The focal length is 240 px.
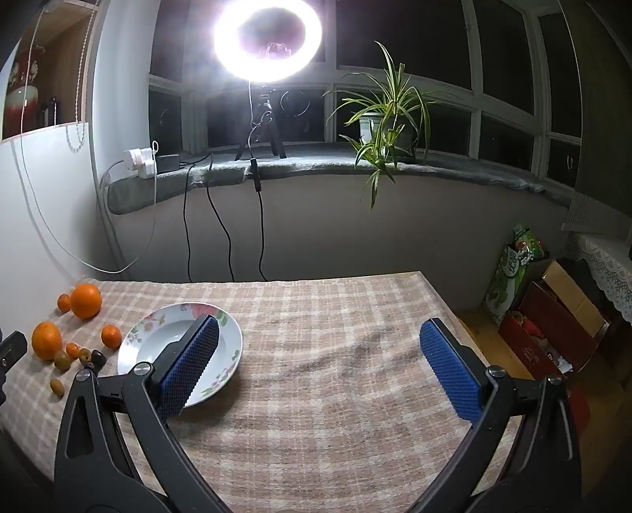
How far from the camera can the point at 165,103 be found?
2.638 ft

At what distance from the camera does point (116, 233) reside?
512 mm

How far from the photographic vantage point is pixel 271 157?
0.528 metres

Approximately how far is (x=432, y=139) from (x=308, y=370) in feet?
4.419

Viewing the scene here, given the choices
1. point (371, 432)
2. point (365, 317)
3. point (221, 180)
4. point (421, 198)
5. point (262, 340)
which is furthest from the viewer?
point (421, 198)

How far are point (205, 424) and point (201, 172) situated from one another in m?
0.466

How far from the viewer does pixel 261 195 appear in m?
0.493

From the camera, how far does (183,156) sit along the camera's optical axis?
3.312 ft

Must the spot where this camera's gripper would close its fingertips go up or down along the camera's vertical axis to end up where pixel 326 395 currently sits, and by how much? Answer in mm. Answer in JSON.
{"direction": "down", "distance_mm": 123}

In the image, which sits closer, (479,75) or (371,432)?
(371,432)

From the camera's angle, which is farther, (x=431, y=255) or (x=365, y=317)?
(x=431, y=255)

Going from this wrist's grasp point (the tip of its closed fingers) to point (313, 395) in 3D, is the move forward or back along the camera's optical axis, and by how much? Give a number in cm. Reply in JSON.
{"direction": "forward", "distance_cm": 10.4}

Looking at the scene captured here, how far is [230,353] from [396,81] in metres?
0.628

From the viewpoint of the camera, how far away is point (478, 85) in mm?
969

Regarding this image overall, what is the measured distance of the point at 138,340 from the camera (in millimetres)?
251

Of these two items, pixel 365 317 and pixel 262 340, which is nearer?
pixel 262 340

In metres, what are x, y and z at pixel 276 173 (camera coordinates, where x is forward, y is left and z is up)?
(0.476, 0.085, 0.156)

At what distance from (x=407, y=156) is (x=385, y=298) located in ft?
1.104

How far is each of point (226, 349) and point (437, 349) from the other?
0.837ft

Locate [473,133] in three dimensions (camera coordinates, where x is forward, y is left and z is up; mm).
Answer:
(1110, -922, 691)

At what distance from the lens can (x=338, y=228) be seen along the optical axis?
536mm

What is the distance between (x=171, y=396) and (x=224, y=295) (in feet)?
1.161

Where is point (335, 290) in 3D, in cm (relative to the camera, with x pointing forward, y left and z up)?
(41.1, -2.9, -7.0)

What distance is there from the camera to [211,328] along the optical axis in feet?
0.333

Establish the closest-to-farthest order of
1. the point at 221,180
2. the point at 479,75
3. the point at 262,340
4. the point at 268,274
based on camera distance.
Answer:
the point at 262,340 < the point at 221,180 < the point at 268,274 < the point at 479,75

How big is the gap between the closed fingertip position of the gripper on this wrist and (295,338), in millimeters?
206

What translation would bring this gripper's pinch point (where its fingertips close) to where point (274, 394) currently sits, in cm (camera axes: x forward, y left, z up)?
(10.6, 5.0, -12.6)
